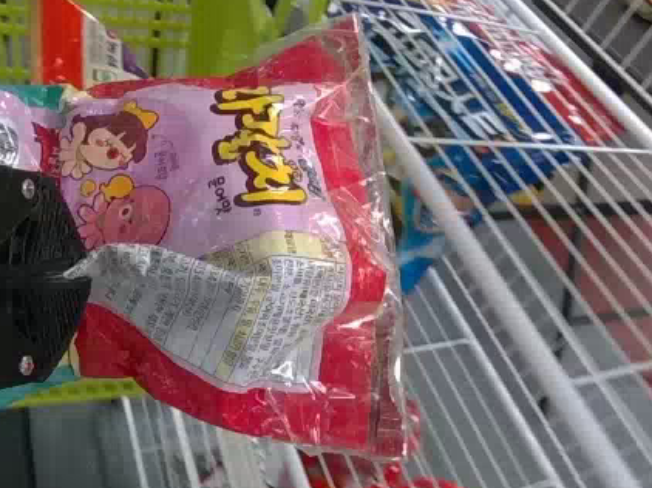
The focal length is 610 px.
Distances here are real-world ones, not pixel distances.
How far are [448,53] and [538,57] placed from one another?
0.079 metres

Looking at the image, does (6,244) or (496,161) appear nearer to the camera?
(6,244)

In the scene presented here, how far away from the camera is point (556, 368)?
0.268m

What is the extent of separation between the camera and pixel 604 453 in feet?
0.794

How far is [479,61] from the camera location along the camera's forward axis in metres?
0.548

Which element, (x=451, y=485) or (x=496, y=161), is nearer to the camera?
(x=496, y=161)

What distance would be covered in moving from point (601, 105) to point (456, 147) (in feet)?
0.422

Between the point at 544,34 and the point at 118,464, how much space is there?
0.965m

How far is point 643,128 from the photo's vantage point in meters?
0.489

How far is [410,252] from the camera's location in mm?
561

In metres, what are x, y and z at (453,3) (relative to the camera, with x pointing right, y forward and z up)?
(0.117, 0.582, 0.223)

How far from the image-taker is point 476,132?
1.695 feet

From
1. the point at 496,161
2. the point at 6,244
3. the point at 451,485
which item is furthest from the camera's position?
the point at 451,485

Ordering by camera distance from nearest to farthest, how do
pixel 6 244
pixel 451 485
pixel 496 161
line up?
1. pixel 6 244
2. pixel 496 161
3. pixel 451 485

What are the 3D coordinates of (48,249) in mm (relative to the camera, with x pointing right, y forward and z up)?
(-71, 153, -1)

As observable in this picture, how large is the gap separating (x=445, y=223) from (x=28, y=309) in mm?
225

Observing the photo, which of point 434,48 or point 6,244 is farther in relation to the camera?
point 434,48

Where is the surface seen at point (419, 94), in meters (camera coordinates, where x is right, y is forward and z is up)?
(0.081, 0.546, 0.131)

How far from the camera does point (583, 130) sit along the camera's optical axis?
0.518 metres

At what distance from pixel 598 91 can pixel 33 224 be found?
1.604 ft

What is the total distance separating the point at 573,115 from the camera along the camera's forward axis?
522 mm

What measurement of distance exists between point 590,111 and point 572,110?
0.015 m

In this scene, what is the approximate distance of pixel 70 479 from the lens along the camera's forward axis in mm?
1024
